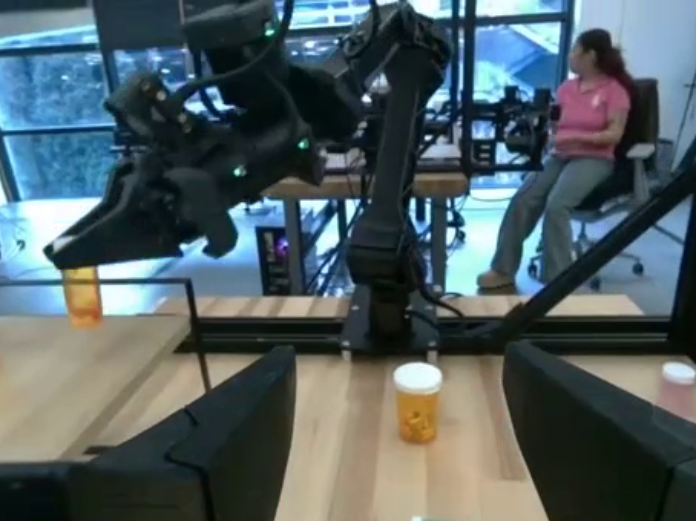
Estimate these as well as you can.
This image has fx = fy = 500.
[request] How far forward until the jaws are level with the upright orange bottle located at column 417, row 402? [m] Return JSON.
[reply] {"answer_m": 0.300}
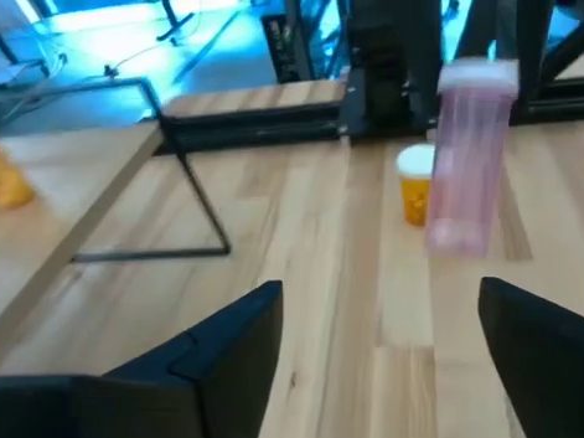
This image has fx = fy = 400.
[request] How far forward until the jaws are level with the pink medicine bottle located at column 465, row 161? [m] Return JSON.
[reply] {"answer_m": 0.036}
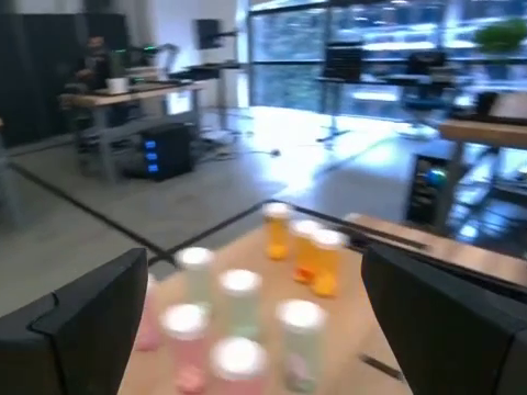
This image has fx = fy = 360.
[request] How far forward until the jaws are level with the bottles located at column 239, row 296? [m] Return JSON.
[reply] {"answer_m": 0.126}
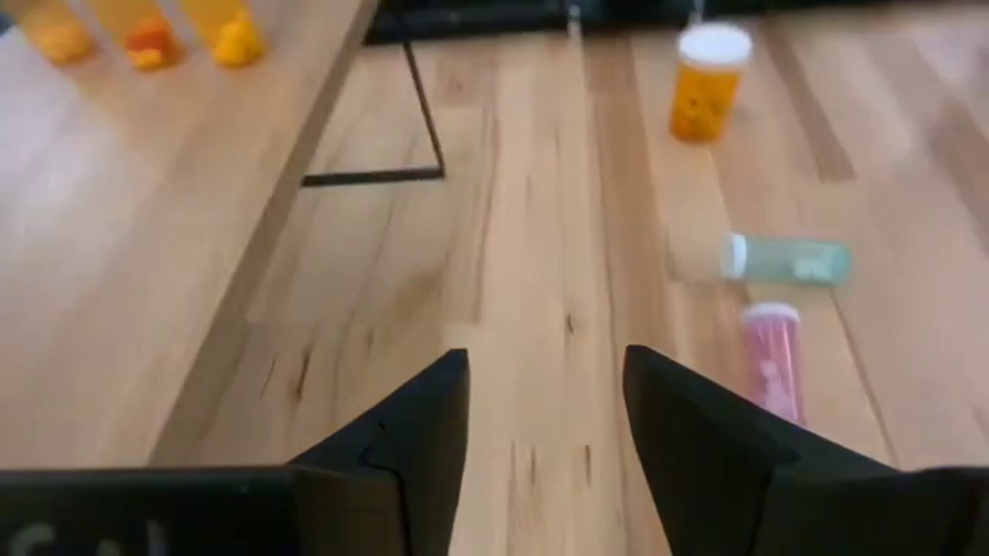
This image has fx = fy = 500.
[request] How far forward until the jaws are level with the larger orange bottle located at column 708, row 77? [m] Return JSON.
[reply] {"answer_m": 0.254}
